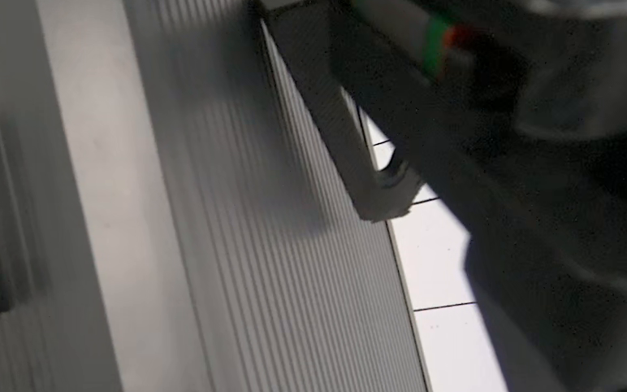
Operator: Estimate the distance between the camera and point (123, 156). (in centimeters) Just the number.
Robot: 8.0
Operator: What is the depth value of point (481, 48)? (in centimeters) Just the number.
Robot: 8.2
Operator: From where this photo was taken, how far away is point (340, 151)? (in centimeters) Just the number.
Robot: 17.2
Operator: What's the depth to point (24, 39)? (in centimeters) Just the number.
Robot: 7.8
